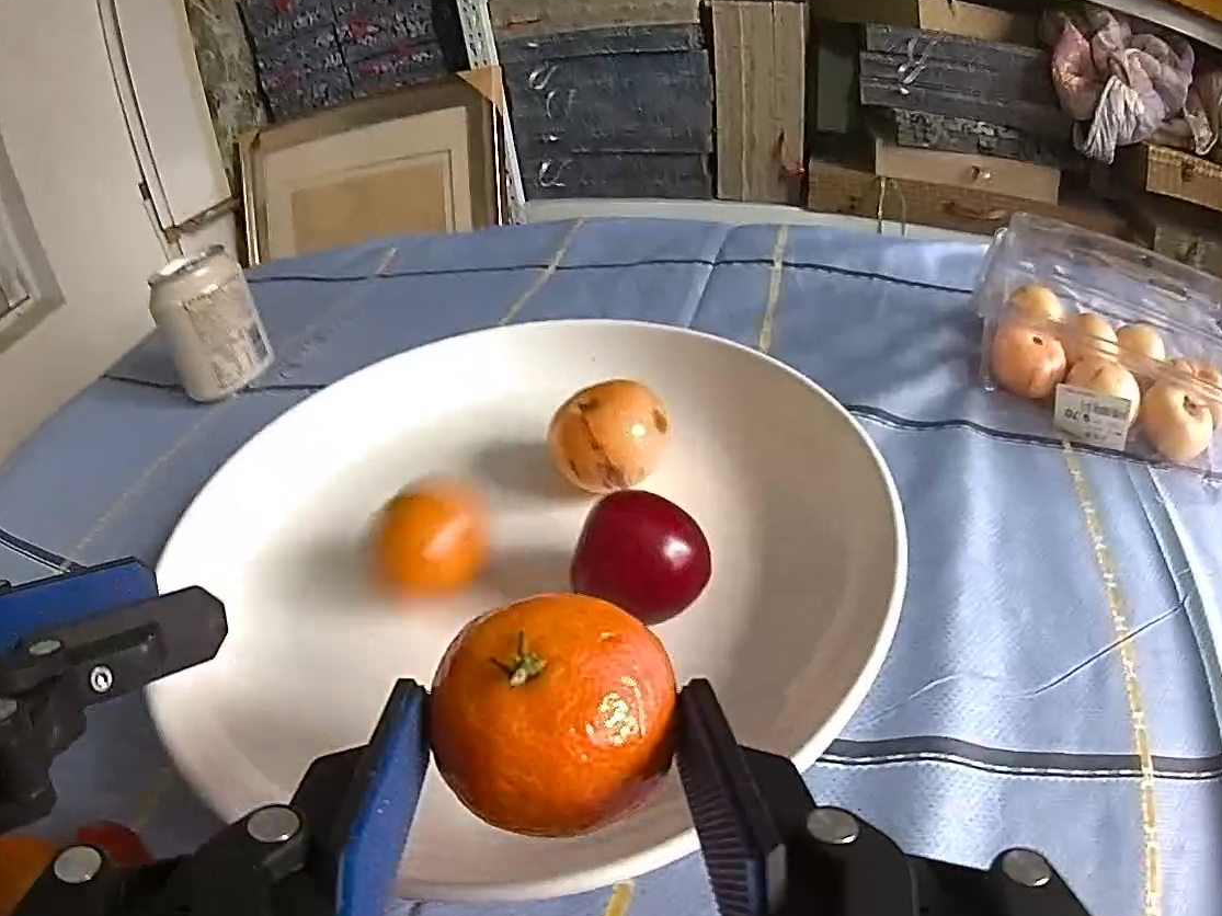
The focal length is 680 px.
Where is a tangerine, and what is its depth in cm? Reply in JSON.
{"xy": [550, 711], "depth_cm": 10.2}
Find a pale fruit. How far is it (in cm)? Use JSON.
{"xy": [1026, 355], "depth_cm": 25.9}
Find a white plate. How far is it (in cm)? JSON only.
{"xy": [788, 489], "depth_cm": 23.0}
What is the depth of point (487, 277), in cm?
45.7
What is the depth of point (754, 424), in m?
0.253
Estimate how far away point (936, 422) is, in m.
0.267
